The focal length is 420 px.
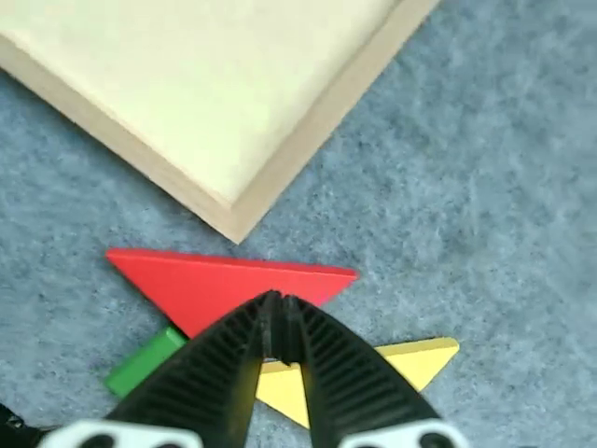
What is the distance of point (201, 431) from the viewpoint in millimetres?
76

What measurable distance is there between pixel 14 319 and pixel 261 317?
0.407ft

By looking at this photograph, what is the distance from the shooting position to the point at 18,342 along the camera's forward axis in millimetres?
172

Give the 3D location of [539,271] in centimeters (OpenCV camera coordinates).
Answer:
(9.6, 2.0, 17.7)

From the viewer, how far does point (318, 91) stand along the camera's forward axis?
0.150 meters

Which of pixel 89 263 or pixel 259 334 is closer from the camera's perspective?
pixel 259 334

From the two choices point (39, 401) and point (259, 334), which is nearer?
point (259, 334)

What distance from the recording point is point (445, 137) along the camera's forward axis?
0.524 feet

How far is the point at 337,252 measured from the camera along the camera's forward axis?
169 millimetres

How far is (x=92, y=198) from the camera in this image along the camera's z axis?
6.22 inches

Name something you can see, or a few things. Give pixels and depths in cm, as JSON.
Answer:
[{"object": "yellow triangle", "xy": [415, 362], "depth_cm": 17.5}, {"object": "green square", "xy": [141, 367], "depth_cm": 17.0}, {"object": "red triangle", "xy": [215, 281], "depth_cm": 16.1}]

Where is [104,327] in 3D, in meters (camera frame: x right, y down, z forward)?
(-0.084, 0.042, 0.172)

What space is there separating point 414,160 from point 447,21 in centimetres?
4.9

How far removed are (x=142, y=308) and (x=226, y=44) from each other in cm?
10.7

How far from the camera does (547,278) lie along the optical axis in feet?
0.585

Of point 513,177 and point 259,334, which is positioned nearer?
point 259,334

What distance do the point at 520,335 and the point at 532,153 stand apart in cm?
7.9

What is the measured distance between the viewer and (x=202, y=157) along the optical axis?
154 mm
